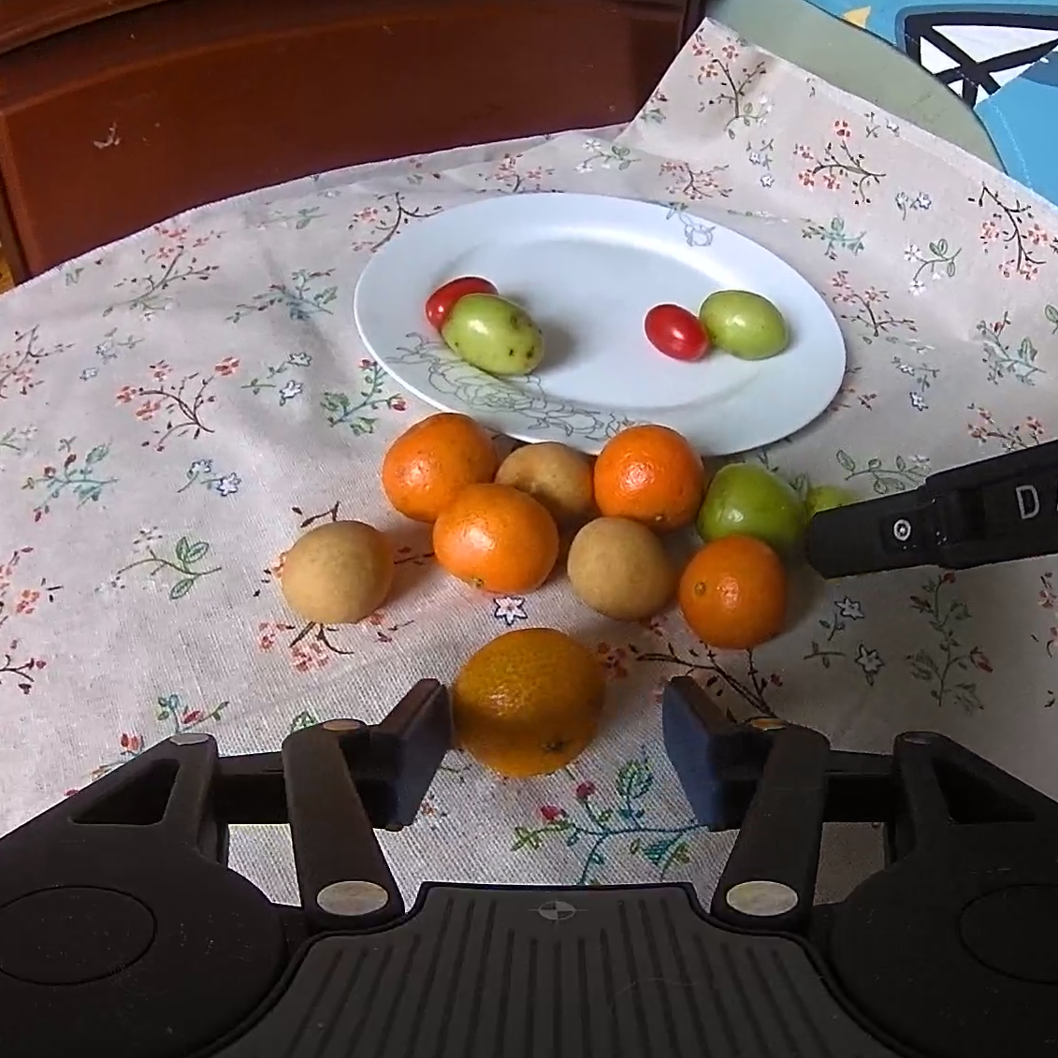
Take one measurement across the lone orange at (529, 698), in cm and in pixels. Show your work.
Actual span ≈ 3.1 cm
Edges: (525, 629), (534, 776)
Apparent span = √((534 - 525)² + (776 - 629)²) = 147 px
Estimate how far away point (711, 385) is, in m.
0.26
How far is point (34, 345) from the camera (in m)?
0.26
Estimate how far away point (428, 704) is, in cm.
12.4
